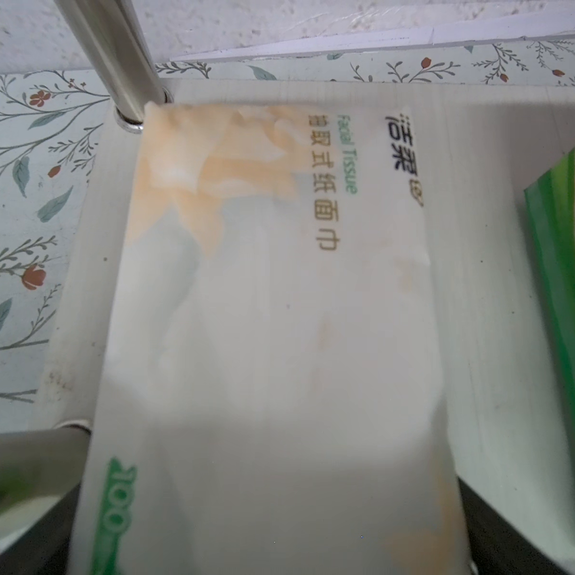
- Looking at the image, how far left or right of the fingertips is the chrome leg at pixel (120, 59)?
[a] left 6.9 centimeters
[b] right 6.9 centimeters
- [a]
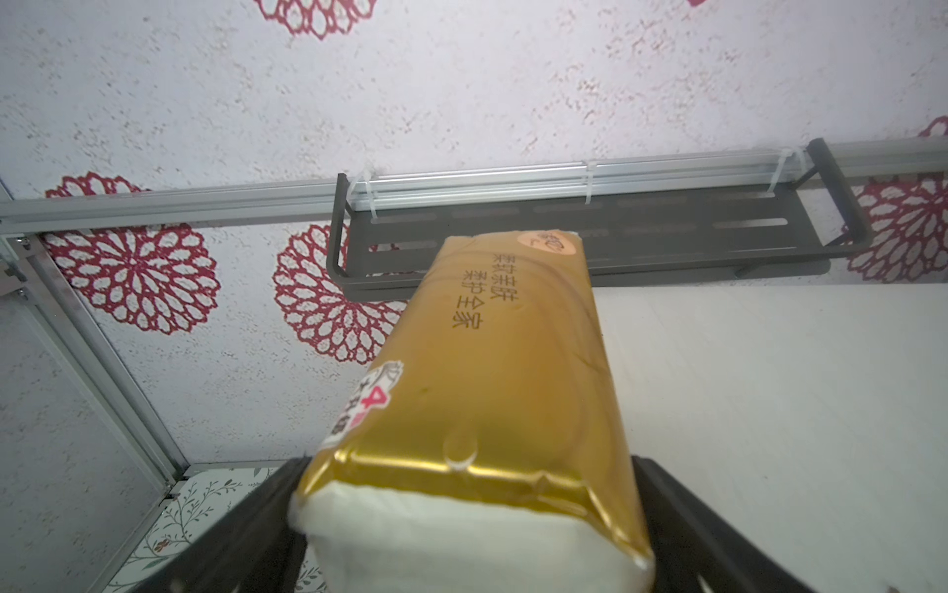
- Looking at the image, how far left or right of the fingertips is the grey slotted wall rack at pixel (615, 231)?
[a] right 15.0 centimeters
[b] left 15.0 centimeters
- [a]
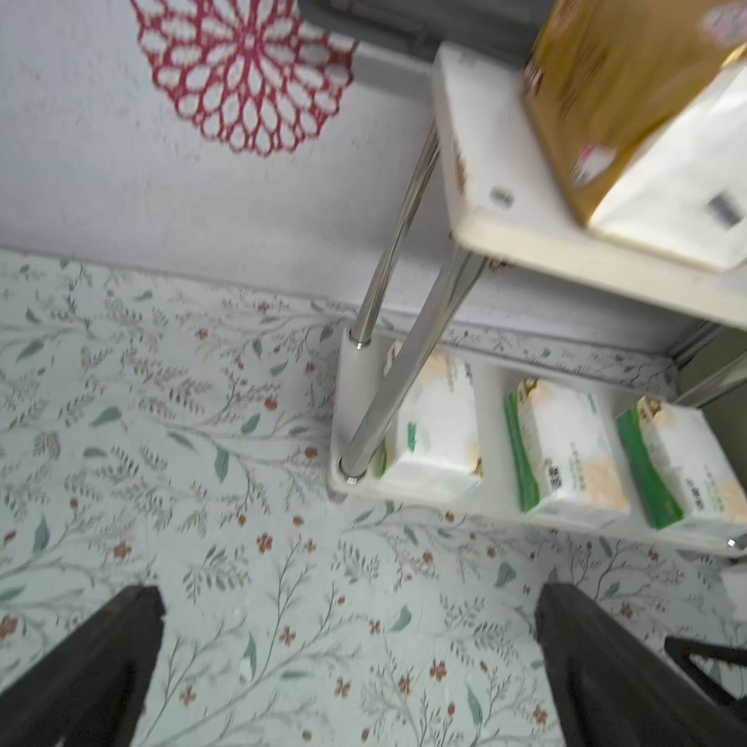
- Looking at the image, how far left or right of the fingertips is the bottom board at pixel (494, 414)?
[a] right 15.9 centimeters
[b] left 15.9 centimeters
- [a]
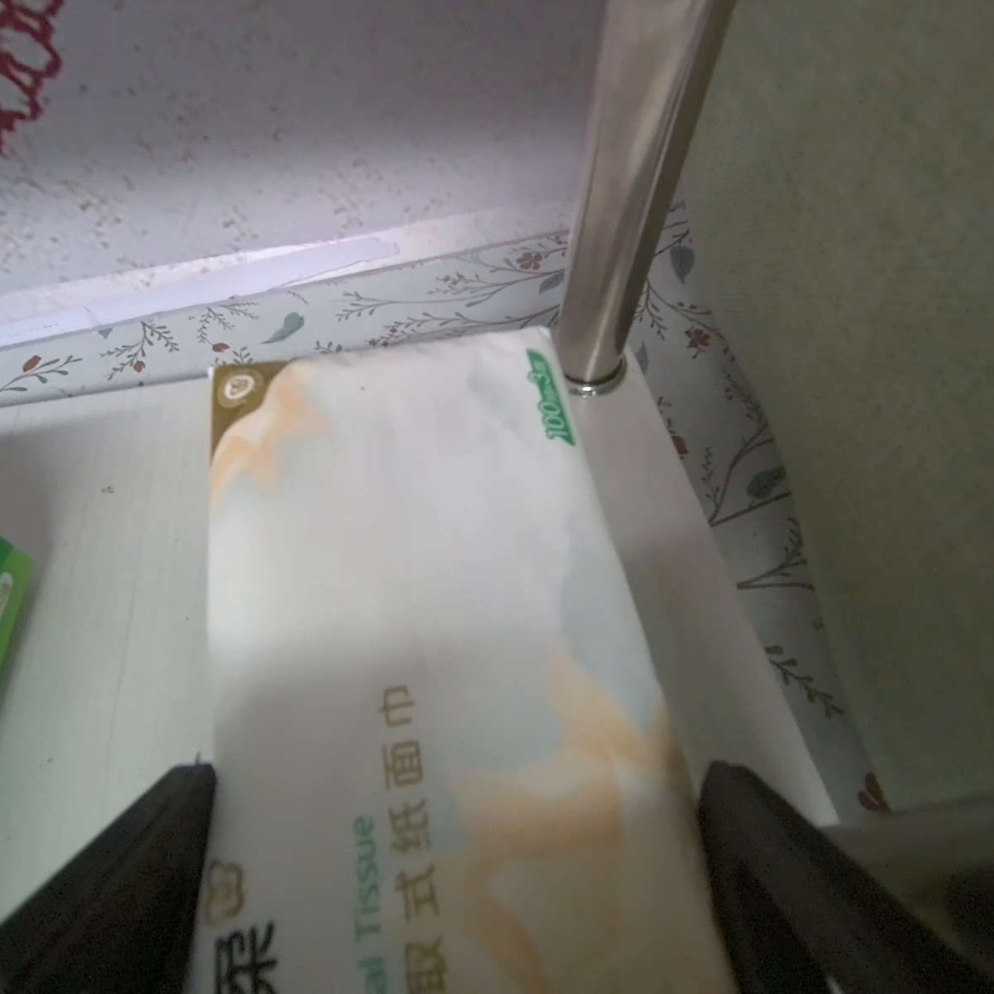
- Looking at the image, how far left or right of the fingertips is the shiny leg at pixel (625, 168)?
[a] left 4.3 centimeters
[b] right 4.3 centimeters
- [b]
